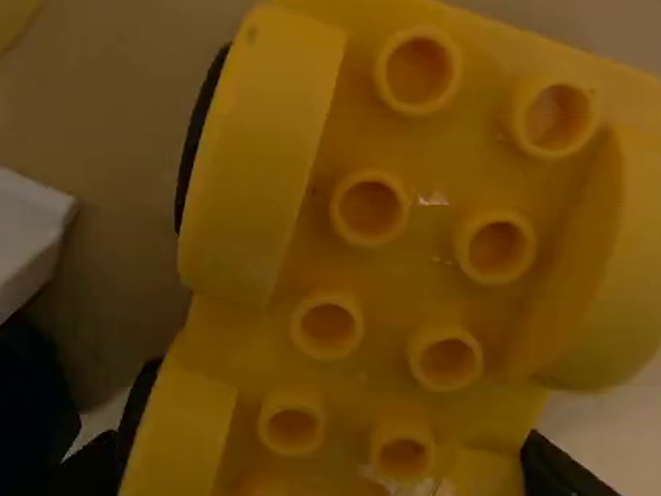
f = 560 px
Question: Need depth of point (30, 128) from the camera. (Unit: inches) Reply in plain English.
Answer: The depth of point (30, 128) is 3.4 in.

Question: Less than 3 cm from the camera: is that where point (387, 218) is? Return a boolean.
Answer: False

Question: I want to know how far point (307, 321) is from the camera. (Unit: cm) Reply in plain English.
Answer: From the lens, point (307, 321) is about 6.8 cm away.

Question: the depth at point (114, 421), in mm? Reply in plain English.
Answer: The distance between the lens and point (114, 421) is 103 mm.

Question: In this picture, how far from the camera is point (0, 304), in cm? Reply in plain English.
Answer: Seen from the camera, point (0, 304) lies at a depth of 7.6 cm.

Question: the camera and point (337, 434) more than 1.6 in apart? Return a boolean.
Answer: True

